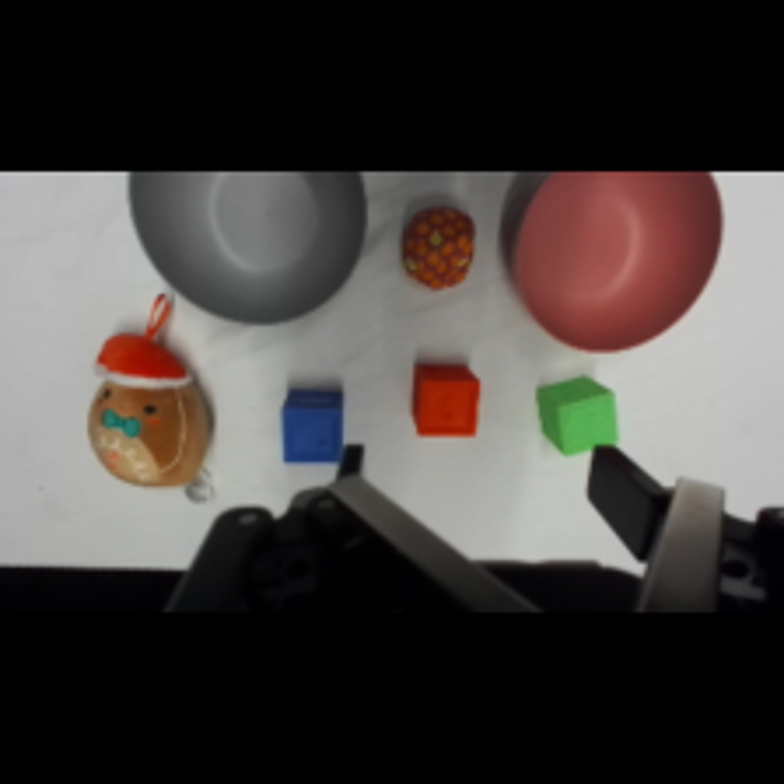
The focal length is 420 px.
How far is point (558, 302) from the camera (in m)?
0.41
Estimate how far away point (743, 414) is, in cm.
47.9
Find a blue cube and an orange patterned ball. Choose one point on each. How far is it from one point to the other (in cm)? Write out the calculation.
Blue cube: pixel (313, 421), depth: about 39.0 cm
Orange patterned ball: pixel (439, 243), depth: about 34.4 cm
Offset across the image: about 18.5 cm
Depth offset = 39.0 - 34.4 = 4.6 cm
Straight-line distance = sqrt(offset across the image^2 + depth offset^2) = sqrt(18.5^2 + 4.6^2) = 19.1 cm
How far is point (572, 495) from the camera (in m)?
0.50
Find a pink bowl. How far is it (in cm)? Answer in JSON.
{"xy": [603, 260], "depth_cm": 40.7}
